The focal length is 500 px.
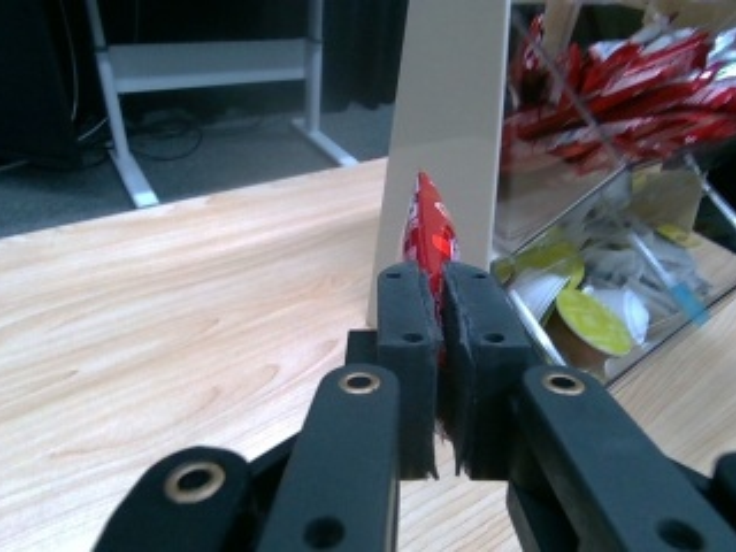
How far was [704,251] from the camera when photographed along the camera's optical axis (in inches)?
15.93

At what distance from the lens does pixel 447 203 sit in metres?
0.277

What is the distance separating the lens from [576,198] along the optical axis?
0.736ft

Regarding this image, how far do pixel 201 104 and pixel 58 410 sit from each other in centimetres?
211.1

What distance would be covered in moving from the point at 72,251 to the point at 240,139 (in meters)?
1.714

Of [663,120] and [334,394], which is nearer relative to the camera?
[334,394]

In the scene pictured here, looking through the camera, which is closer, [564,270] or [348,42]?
[564,270]

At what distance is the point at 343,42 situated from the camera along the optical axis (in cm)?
218.5

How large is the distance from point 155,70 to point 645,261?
1762 mm

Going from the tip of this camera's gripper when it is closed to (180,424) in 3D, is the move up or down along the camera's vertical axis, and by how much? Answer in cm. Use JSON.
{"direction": "down", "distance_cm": 8.5}

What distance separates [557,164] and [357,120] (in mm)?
2205

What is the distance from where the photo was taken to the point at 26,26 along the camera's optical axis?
1267 millimetres

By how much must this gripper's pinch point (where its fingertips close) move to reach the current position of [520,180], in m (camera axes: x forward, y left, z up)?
(0.138, -0.065, 0.056)

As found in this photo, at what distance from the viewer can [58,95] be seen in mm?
1378

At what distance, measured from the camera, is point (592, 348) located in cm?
28.0

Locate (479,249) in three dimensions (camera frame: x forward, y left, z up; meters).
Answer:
(0.268, -0.060, 0.014)

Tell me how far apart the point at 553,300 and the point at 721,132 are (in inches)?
4.84

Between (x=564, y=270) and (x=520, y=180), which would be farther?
(x=564, y=270)

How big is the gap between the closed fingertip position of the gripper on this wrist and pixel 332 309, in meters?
0.300

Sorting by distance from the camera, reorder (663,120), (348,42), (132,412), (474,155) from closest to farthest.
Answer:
(663,120), (474,155), (132,412), (348,42)

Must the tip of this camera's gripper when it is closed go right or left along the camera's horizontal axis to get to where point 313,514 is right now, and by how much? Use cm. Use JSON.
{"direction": "left", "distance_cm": 1.8}

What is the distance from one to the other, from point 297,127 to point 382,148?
37.8 centimetres

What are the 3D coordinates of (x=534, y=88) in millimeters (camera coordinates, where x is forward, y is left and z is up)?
(234, -79, 89)

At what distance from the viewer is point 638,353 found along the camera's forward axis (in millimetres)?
296

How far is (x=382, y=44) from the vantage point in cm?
224.4

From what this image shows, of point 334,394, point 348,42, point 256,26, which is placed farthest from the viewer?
point 348,42

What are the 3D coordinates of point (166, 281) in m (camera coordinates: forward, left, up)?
(0.411, 0.164, -0.005)
